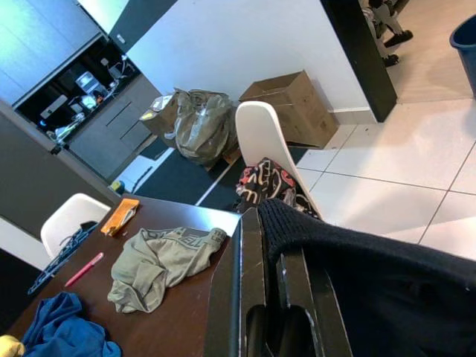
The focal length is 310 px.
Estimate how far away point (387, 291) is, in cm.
8.6
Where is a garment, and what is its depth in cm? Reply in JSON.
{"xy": [265, 181], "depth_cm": 78.1}
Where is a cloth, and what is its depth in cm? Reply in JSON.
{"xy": [156, 259], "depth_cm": 54.8}
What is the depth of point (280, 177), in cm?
78.2
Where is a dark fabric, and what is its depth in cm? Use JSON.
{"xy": [407, 295], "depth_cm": 8.6}
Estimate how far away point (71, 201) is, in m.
1.306
